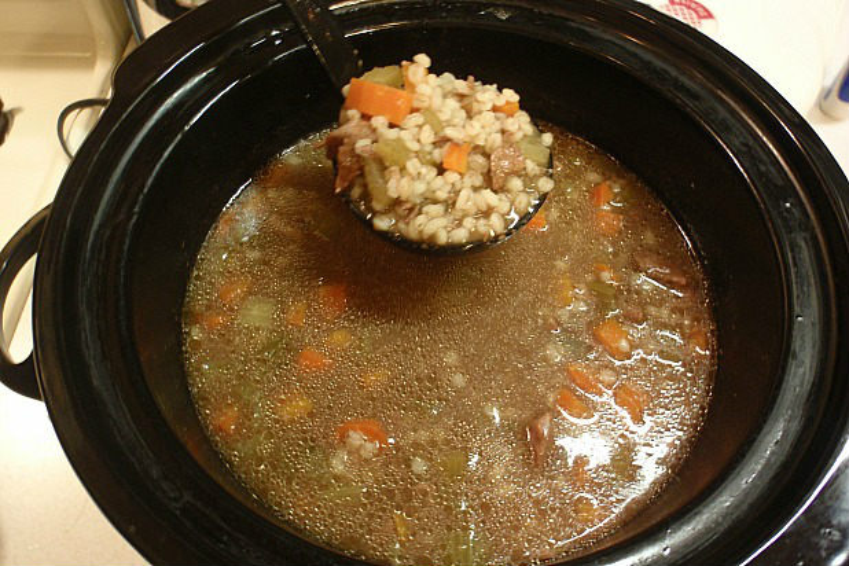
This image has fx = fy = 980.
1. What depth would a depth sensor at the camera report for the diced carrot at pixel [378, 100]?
0.370 m
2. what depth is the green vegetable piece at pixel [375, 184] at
0.366 m
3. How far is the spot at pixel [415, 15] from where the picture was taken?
0.400 m
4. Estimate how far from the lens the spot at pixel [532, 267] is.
0.411 m
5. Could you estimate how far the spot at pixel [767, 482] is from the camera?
0.320 m
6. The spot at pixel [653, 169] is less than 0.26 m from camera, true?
no
